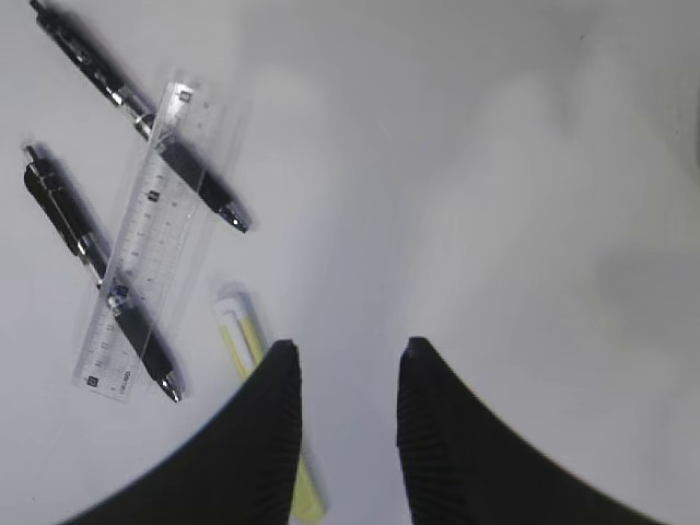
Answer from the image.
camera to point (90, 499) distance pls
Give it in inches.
12 in
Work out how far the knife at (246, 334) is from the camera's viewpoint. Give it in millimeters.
267 mm
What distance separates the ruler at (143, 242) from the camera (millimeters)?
267 mm
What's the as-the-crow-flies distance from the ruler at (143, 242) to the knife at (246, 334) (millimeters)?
68 mm
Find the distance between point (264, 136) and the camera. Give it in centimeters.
27 cm
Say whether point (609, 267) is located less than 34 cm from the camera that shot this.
yes
